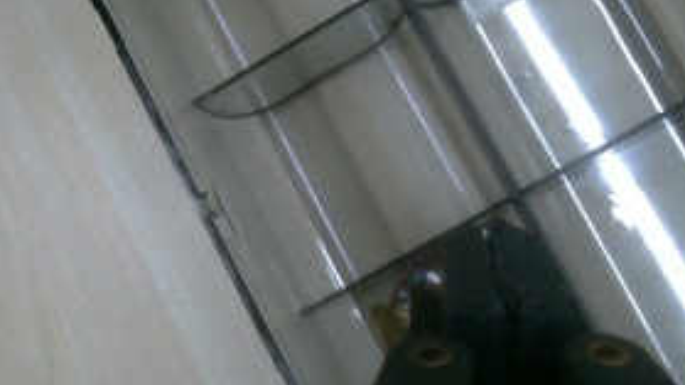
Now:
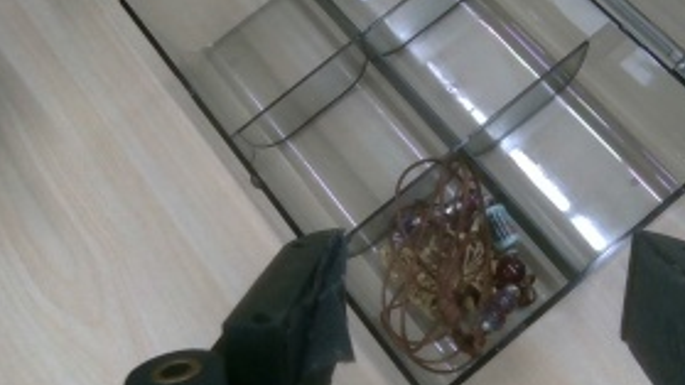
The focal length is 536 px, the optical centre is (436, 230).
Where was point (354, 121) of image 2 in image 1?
[371, 97]
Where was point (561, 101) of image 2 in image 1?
[671, 131]
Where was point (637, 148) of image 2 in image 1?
out of view
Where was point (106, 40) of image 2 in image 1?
out of view
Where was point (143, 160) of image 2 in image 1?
[75, 94]
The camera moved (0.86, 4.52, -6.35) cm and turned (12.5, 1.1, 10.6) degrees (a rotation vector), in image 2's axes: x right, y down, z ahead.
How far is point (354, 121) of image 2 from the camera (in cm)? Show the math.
Same point in image 1: (371, 97)
Lens distortion: small
With the camera's turn undone = (371, 97) rotated by (-12.5, -1.1, -10.6) degrees = (350, 230)
Disparity in y = 230 - 121 = 109 px
Pixels from centre = 230 - 230 = 0 px
Depth = (focal length * move down - pixels from centre * move ahead) / disparity = (536 * 4.52 - 0 * (-6.35)) / 109 = (2422.72 - 0) / 109 = 2422.72 / 109 = 22.2 cm
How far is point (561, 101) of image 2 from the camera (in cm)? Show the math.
Same point in image 1: (671, 131)
Lens distortion: small
With the camera's turn undone = (671, 131) rotated by (-12.5, -1.1, -10.6) degrees = (643, 210)
Disparity in y = 210 - 101 = 109 px
Pixels from centre = 210 - 230 = -20 px
Depth = (focal length * move down - pixels from centre * move ahead) / disparity = (536 * 4.52 - (-20) * (-6.35)) / 109 = (2422.72 - 127) / 109 = 2295.72 / 109 = 21.1 cm
